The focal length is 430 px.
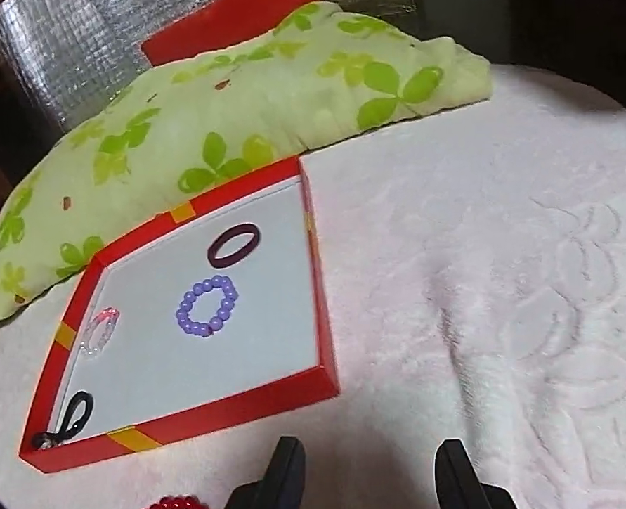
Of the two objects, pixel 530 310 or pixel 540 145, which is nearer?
pixel 530 310

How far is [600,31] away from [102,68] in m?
1.143

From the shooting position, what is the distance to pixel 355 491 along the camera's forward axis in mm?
186

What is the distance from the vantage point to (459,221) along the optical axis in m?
0.317

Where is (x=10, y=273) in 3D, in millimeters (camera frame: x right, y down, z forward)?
(-455, 4, 533)

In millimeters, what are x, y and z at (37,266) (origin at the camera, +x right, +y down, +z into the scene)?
(-394, -2, 527)

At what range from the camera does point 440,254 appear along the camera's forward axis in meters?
0.296

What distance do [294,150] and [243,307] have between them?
239mm

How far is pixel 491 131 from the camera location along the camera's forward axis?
41.0 centimetres

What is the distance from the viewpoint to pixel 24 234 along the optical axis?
53.2cm

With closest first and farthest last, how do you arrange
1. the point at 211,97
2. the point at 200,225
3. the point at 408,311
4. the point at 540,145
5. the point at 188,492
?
the point at 188,492, the point at 408,311, the point at 540,145, the point at 200,225, the point at 211,97

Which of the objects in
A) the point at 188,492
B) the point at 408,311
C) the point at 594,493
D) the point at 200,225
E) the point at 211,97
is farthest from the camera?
the point at 211,97

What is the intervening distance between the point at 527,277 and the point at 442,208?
4.13 inches

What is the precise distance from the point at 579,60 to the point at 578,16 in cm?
10.7

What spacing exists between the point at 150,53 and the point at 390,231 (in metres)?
0.890

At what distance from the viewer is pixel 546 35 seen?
858mm

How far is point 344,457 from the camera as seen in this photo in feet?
0.663

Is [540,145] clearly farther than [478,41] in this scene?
No

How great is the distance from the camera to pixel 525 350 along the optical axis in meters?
0.210

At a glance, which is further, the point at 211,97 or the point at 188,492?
the point at 211,97

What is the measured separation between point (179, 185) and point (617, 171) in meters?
0.459

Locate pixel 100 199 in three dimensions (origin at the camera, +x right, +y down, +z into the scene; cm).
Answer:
(-27.3, -8.1, 50.8)

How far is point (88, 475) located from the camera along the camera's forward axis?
0.850ft
